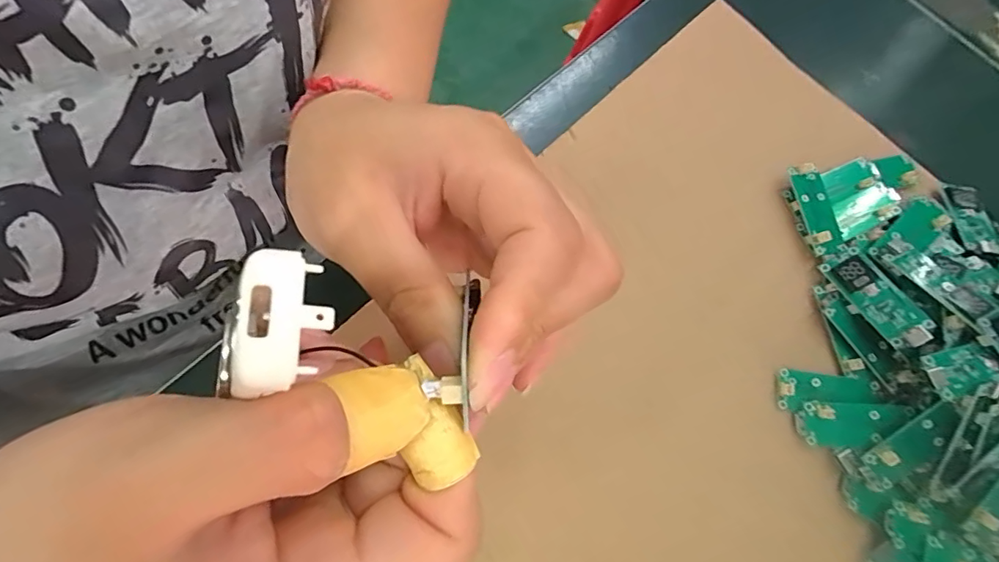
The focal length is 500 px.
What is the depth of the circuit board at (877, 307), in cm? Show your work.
Edge pixels: (832, 254), (924, 346)
Physical size ≈ 6.0 cm
Size in pixels = √((924 - 832)² + (346 - 254)²) = 130 px
Depth = focal length × physical size / size in pixels = 500 × 6.0 / 130 = 23.1 cm
